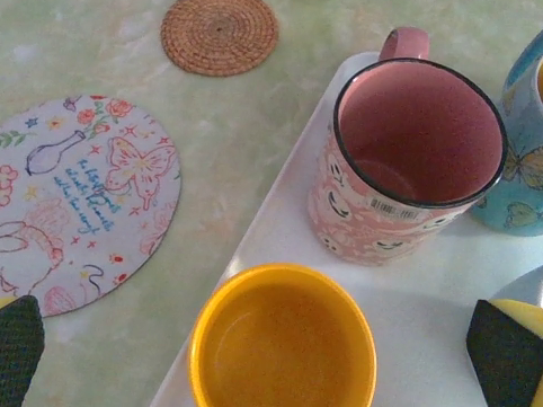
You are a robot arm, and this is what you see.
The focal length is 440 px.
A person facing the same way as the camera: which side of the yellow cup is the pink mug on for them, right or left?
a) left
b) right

b

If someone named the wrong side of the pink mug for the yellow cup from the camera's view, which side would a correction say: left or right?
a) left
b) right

a

